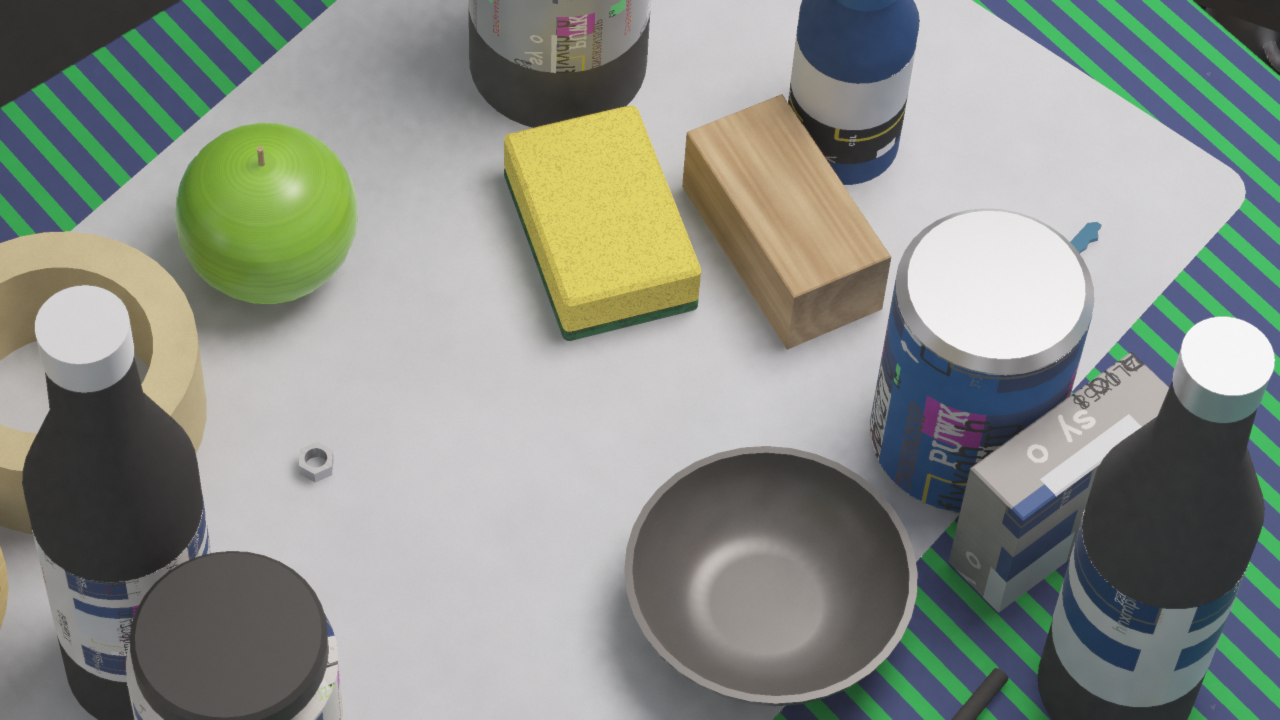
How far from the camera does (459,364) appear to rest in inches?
52.71

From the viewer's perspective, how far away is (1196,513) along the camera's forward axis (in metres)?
1.123

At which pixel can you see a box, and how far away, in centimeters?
[1046, 483], 123.4 centimeters

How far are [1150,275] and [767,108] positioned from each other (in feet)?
0.565

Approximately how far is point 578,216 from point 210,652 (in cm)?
29.7

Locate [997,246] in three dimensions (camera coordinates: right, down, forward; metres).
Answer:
(0.133, -0.042, 1.245)

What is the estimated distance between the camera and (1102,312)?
1.364 m

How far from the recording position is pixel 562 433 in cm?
132.3

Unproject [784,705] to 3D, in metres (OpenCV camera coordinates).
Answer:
(0.053, 0.128, 1.235)

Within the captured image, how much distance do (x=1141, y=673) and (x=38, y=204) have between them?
19.45 inches

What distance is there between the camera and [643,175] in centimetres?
135.7

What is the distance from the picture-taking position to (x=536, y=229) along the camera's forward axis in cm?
134.5

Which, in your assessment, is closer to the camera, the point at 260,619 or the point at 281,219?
the point at 260,619

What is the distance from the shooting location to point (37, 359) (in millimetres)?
1333

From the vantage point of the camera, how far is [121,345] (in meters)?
1.065

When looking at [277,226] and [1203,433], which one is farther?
[277,226]

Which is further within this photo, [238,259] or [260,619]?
[238,259]

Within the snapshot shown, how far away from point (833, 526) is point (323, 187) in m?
0.240

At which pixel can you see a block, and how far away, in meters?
(785, 221), 1.335 meters
